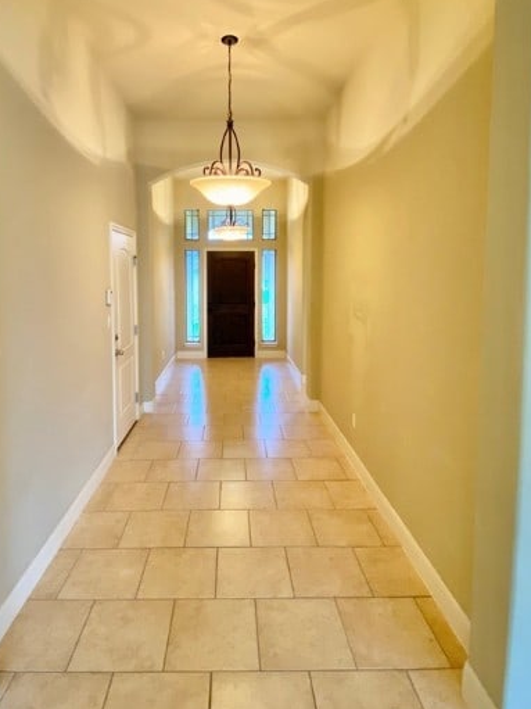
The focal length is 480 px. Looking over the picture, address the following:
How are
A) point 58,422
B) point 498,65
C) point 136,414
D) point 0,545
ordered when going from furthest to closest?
point 136,414
point 58,422
point 0,545
point 498,65

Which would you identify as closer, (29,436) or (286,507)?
(29,436)

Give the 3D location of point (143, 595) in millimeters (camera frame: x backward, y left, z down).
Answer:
(-2443, 602, 1153)

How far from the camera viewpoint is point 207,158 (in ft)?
15.8

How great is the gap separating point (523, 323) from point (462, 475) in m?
0.93

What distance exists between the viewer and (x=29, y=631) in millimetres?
2192

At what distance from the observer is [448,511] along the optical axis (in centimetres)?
234

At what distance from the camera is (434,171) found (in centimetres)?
232

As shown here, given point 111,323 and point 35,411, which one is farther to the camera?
point 111,323

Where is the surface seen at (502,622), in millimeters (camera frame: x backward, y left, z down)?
(-1716, -756, 849)

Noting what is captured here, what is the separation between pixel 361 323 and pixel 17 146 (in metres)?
2.56

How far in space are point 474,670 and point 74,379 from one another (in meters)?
2.45

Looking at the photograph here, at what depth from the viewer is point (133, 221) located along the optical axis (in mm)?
4797

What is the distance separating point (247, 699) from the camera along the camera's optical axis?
192cm

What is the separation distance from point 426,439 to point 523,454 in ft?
3.32

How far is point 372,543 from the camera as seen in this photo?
296 cm

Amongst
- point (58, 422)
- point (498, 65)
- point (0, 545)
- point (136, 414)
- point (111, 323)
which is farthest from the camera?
point (136, 414)

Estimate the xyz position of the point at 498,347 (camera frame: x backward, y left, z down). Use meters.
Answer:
(-1.62, -0.75, -0.03)

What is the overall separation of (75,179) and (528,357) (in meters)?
2.73

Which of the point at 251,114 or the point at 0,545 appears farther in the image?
the point at 251,114

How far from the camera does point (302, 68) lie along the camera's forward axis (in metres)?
3.60

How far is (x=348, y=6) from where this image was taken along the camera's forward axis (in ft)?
8.72

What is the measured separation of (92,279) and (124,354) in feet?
4.22
